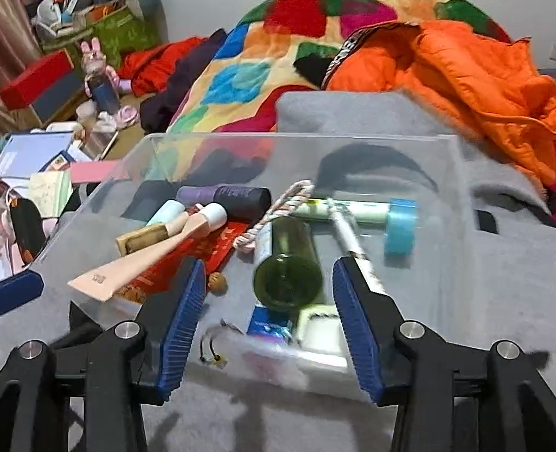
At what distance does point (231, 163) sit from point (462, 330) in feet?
0.683

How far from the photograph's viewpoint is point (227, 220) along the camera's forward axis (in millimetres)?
282

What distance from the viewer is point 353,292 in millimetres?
101

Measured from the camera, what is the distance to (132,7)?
4.442ft

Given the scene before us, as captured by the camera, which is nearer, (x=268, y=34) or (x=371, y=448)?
(x=371, y=448)

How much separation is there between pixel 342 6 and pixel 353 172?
64.6 cm

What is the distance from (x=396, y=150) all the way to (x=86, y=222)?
0.763 feet

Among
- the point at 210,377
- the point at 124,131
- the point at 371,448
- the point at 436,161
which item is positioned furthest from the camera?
the point at 124,131

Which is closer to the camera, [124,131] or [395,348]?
[395,348]

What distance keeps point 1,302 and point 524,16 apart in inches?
77.53

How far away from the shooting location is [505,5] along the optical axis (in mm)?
1070

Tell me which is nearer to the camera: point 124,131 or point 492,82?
point 492,82

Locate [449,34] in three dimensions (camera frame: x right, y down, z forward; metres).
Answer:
(0.247, -0.259, 0.370)

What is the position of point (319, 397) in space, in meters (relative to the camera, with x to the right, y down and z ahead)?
(0.024, 0.100, 0.176)

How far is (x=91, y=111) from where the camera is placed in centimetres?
94.9

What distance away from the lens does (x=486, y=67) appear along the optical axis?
14.37 inches

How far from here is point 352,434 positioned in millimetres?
157

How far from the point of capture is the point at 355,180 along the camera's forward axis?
246mm

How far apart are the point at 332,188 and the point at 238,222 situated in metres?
0.082

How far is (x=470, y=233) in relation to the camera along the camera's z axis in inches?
5.78

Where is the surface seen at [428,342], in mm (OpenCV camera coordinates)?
(37, 30, 75)

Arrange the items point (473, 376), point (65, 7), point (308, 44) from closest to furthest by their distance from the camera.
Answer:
point (473, 376)
point (308, 44)
point (65, 7)

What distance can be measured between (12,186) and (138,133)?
1.338ft
